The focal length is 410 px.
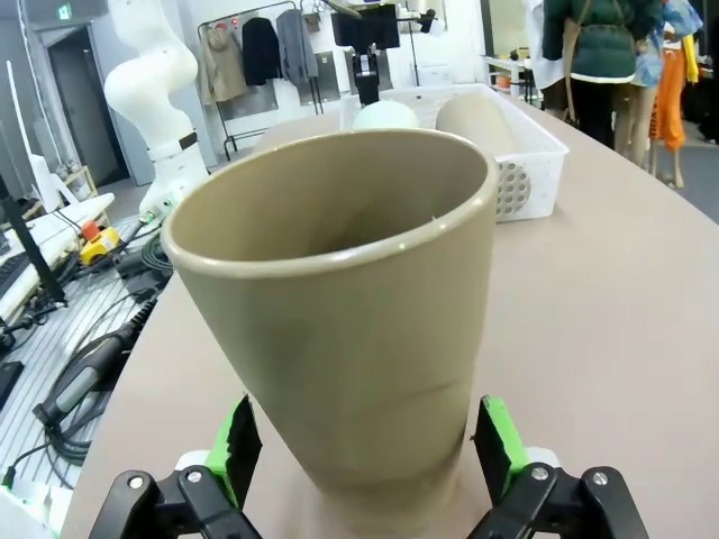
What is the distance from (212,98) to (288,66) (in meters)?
0.767

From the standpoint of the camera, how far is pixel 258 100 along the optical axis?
12.091 feet

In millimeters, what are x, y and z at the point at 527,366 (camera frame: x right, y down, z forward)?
(104, 51, 239)

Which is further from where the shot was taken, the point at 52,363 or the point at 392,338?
the point at 52,363

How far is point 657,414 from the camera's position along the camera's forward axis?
0.615 feet

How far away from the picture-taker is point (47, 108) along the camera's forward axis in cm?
274.0

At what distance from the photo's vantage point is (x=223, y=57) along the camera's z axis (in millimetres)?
3254

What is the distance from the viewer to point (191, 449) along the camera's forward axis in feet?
0.734

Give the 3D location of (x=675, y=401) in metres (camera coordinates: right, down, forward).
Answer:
(0.192, 0.071, 0.190)

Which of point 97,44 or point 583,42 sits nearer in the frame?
point 583,42

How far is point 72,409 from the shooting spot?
1.367 ft

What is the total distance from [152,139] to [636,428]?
887 mm

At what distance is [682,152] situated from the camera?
253.3 cm

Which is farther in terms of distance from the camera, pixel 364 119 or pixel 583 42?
pixel 583 42

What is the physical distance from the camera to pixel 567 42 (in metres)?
1.427

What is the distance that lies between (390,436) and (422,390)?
0.020 meters

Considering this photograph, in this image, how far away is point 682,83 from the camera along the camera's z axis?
66.90 inches

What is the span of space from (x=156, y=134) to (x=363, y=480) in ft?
2.679

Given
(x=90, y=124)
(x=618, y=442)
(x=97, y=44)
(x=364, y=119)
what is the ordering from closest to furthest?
(x=618, y=442), (x=364, y=119), (x=97, y=44), (x=90, y=124)

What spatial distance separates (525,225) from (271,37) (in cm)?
377.3

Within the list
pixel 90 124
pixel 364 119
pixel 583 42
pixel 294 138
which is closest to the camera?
pixel 364 119

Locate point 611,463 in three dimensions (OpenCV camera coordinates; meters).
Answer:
(0.133, 0.094, 0.173)

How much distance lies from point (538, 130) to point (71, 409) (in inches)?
25.28
